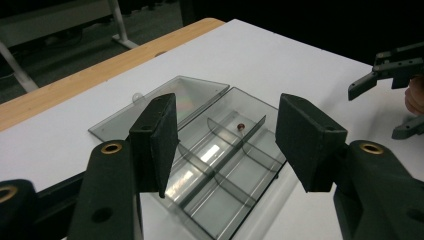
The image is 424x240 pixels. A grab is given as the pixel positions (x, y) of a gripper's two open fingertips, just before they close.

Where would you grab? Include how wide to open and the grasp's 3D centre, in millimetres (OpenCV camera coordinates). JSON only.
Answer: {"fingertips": [[128, 95], [148, 104]], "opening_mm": 45, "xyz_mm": [-124, -34, 365]}

